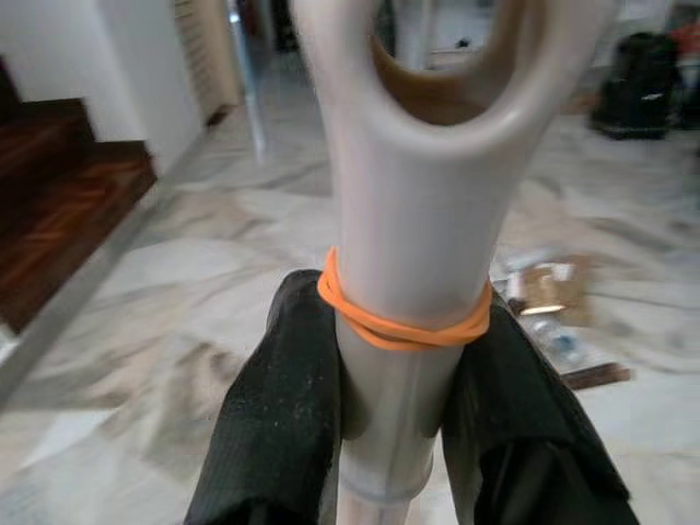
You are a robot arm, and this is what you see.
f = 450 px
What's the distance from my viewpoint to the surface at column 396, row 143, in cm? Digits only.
7.0
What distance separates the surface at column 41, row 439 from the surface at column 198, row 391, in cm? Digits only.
32.8
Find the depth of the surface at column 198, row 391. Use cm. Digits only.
101.9
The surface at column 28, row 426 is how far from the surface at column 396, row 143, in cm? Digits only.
121.3
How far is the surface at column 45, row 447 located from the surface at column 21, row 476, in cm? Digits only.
5.9
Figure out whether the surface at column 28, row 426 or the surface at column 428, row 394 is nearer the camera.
surface at column 428, row 394
